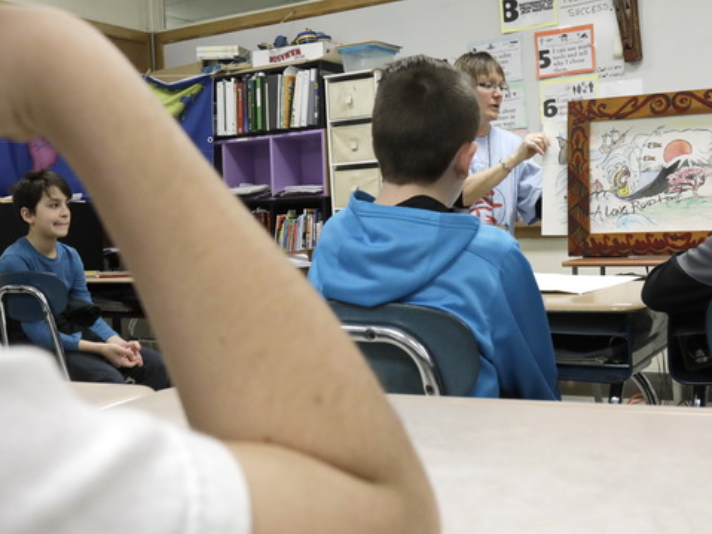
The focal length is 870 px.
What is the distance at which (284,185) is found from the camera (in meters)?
6.28

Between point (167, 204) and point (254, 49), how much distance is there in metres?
6.57

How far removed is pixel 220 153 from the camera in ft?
21.3

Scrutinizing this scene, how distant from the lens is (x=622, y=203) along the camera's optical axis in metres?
4.07

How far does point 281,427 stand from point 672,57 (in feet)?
17.5

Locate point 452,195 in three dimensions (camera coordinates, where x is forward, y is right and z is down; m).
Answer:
(2.06, 0.23, -0.17)

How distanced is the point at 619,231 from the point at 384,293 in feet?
8.56

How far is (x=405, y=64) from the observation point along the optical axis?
81.6 inches

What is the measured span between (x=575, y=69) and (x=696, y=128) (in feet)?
5.13

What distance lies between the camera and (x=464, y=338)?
5.00 feet

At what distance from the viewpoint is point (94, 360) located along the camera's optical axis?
348cm

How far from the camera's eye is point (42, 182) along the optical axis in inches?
155

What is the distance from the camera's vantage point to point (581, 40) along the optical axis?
17.7ft

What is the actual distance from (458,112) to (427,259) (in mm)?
421

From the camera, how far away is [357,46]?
19.3 ft

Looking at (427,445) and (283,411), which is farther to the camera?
(427,445)

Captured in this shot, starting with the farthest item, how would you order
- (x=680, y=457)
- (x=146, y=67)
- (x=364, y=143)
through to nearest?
(x=146, y=67)
(x=364, y=143)
(x=680, y=457)

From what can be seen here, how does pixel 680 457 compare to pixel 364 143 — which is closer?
pixel 680 457

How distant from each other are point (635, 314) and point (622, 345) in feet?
0.28

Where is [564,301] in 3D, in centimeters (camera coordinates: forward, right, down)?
(207, 49, 8)

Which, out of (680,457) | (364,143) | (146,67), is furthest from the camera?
(146,67)

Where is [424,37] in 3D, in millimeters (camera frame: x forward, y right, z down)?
(5942, 456, -1535)

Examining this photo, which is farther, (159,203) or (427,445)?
(427,445)
